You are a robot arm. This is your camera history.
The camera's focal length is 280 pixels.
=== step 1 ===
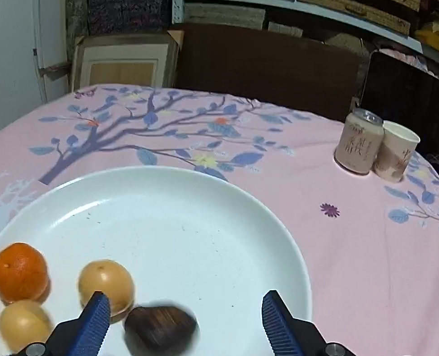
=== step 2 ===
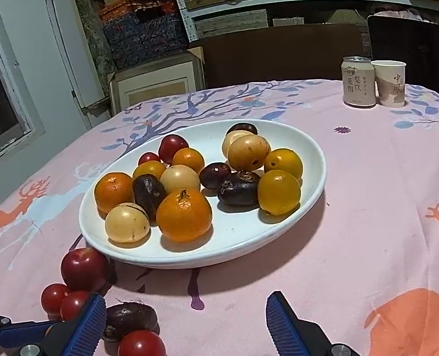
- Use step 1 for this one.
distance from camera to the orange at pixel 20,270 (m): 0.15
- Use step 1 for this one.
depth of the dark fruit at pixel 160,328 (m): 0.14
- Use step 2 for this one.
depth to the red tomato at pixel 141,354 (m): 0.13
